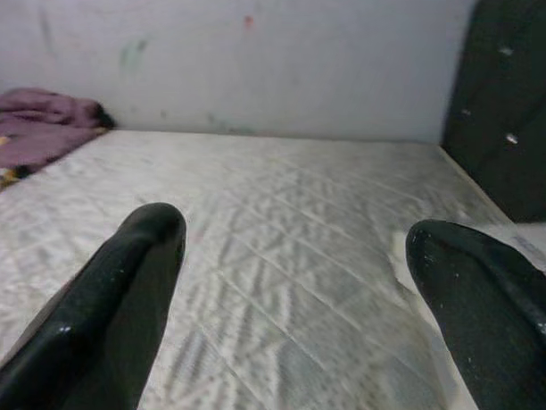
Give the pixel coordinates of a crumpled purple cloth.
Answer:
[42,113]

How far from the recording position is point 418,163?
1108 mm

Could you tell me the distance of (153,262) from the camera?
79 mm

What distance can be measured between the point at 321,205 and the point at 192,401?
0.539 meters

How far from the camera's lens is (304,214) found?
2.744ft

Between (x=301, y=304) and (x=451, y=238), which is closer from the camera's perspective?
(x=451, y=238)

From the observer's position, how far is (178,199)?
2.918 ft

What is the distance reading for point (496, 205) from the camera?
870 mm

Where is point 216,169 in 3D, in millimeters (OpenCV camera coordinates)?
(-164, -103, 1054)

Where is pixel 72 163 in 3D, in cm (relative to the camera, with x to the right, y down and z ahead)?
(-59.5, -12.5, 108.5)

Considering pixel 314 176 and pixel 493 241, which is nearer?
pixel 493 241

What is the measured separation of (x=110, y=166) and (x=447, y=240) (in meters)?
1.116

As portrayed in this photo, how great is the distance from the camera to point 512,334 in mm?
64

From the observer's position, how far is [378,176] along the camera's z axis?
3.365 ft

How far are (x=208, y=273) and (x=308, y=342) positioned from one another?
8.77 inches

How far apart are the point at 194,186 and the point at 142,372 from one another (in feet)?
2.938

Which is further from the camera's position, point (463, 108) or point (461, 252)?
point (463, 108)

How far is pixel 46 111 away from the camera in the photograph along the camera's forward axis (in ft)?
4.244
